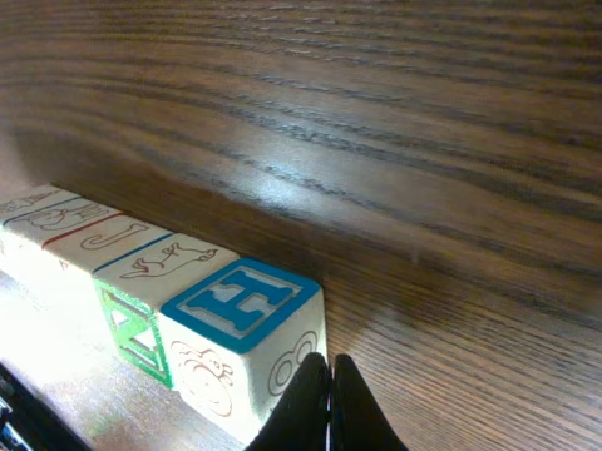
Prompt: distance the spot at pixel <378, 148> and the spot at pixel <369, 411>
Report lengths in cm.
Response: 4.8 centimetres

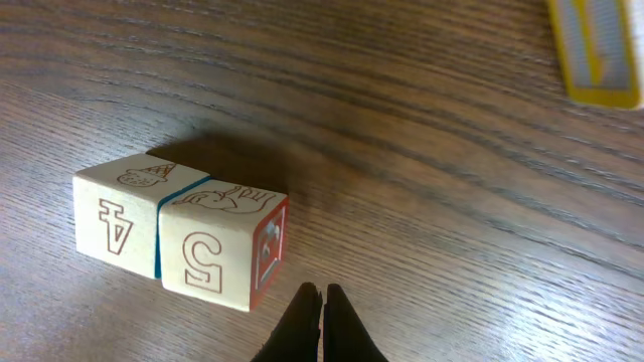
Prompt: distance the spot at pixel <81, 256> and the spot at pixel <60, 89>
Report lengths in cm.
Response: 7.7 centimetres

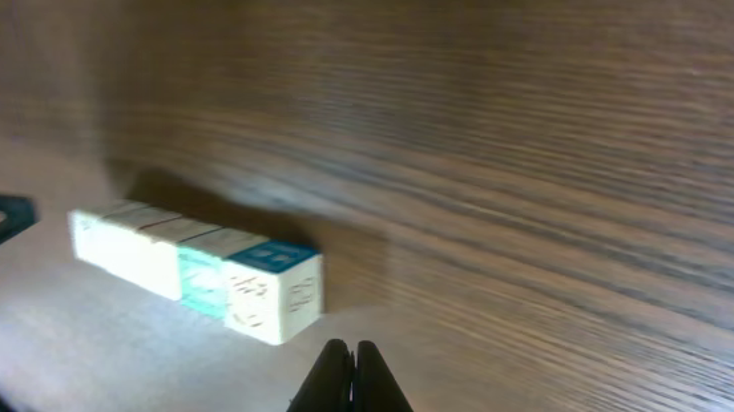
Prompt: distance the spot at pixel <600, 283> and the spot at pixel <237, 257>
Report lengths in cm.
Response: 13.2 centimetres

